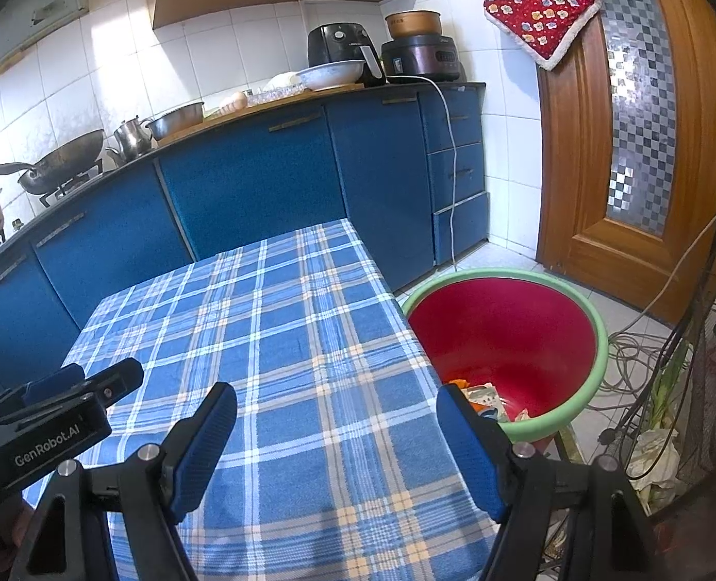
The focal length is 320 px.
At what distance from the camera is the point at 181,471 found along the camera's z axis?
6.4 centimetres

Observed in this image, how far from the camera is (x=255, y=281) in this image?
0.453 meters

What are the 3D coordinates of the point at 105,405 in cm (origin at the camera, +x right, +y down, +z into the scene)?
(-12.8, 5.8, 11.6)

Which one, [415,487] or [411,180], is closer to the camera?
[415,487]

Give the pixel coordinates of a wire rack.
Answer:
[694, 354]

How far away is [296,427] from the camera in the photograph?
0.781ft

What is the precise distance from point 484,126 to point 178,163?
1215mm

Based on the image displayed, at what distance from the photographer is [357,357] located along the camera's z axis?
11.49 inches

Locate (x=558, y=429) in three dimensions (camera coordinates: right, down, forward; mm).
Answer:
(185, 123, 225)

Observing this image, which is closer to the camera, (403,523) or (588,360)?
(403,523)

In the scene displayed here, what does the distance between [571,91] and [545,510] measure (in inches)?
48.68

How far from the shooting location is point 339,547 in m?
0.153

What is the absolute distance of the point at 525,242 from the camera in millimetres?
1338

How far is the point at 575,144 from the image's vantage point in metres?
0.849

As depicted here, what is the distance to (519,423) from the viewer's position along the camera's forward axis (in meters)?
0.232

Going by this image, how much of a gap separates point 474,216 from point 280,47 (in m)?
1.149

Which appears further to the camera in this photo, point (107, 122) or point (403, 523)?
point (107, 122)

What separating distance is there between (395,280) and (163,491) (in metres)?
1.184
